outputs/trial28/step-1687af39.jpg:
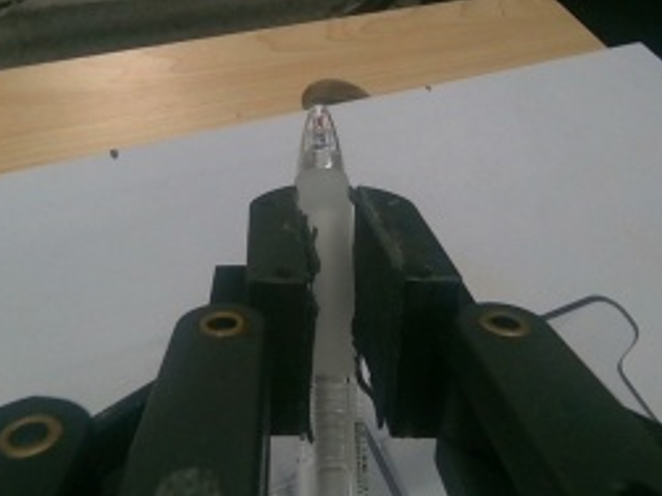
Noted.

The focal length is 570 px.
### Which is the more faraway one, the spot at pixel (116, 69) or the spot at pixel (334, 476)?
the spot at pixel (116, 69)

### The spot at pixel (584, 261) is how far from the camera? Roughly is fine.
about 32 cm

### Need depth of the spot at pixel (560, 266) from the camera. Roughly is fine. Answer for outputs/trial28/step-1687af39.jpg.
about 31 cm

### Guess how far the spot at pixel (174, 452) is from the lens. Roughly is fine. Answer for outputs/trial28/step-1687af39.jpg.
about 5 cm

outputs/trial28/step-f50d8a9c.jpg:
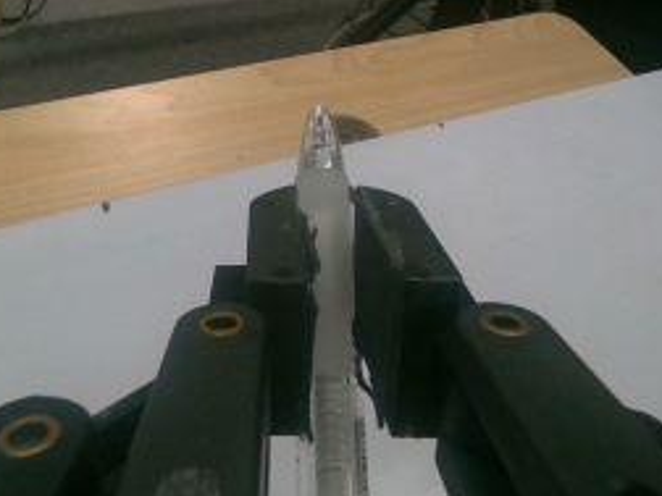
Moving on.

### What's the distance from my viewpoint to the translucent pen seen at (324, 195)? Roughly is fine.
about 10 cm

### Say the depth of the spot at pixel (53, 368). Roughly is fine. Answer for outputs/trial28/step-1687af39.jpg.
about 22 cm

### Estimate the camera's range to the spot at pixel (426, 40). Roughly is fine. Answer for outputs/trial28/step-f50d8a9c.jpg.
about 43 cm

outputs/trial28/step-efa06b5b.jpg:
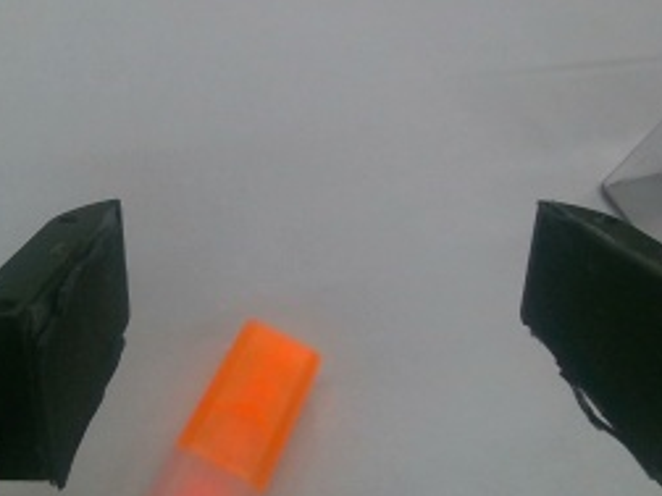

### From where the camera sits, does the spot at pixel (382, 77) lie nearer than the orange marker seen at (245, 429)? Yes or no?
no

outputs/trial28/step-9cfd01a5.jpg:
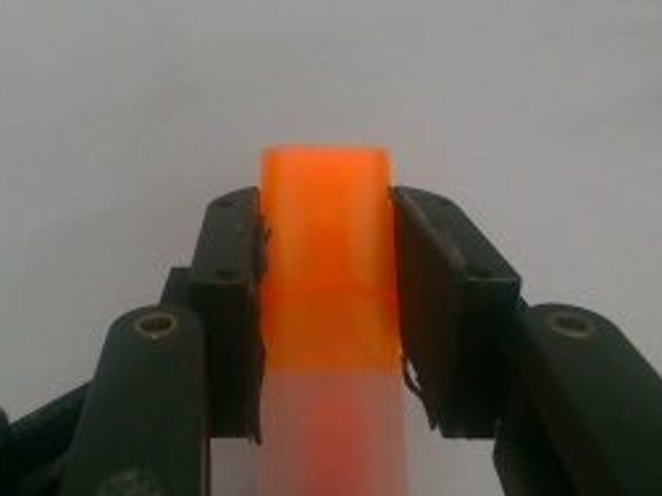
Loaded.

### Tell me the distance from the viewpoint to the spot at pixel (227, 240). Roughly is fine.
about 9 cm

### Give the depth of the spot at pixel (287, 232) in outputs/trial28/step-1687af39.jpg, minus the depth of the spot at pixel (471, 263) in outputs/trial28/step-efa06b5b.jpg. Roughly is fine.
-12 cm

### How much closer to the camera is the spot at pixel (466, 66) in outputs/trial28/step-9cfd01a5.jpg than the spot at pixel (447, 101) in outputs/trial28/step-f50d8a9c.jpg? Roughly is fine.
22 cm

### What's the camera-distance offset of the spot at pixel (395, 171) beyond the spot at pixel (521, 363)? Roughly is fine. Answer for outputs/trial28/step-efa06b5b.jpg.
about 3 cm

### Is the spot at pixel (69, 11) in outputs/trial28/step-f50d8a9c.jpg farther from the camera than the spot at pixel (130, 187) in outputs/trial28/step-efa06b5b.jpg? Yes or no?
yes

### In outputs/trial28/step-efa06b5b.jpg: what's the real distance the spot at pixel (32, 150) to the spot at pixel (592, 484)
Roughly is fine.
about 21 cm

